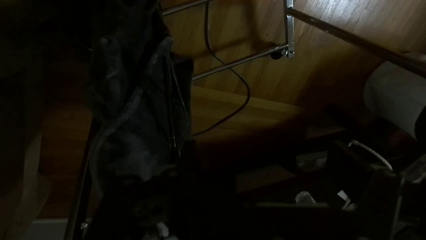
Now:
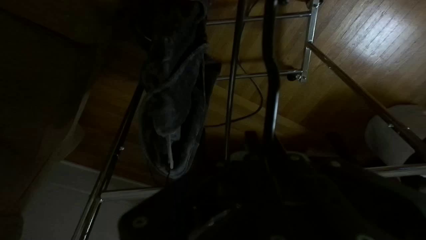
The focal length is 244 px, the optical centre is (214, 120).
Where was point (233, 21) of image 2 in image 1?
[194, 3]
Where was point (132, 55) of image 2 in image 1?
[81, 76]
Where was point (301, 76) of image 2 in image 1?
[287, 51]
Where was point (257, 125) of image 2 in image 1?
[249, 118]
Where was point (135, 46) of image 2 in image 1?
[82, 63]
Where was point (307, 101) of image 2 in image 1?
[297, 78]
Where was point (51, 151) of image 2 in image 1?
[2, 228]
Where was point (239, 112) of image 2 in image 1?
[226, 110]
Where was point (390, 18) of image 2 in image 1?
out of view
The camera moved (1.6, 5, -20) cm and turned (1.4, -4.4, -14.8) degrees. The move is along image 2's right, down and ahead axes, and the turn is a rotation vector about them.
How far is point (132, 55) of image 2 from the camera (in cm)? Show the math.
In image 1: (81, 76)
Lens distortion: small
With the camera's turn undone = (81, 76) rotated by (-1.4, 4.4, 14.8) degrees = (119, 55)
Shift in x = 119 - 132 = -13 px
Pixels from centre = 119 - 214 = -95 px
Depth = (focal length * move right - pixels from centre * move ahead) / shift = (244 * 1.6 - (-95) * (-20)) / (-13) = (390.4 - 1900) / (-13) = -1509.6 / (-13) = 116.1 cm
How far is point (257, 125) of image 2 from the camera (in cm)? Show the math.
In image 1: (249, 118)
Lens distortion: small
With the camera's turn undone = (249, 118) rotated by (-1.4, 4.4, 14.8) degrees = (267, 135)
Shift in x = 267 - 257 = 10 px
Pixels from centre = 267 - 214 = 53 px
Depth = (focal length * move right - pixels from centre * move ahead) / shift = (244 * 1.6 - 53 * (-20)) / 10 = (390.4 - (-1060)) / 10 = 1450.4 / 10 = 145.0 cm
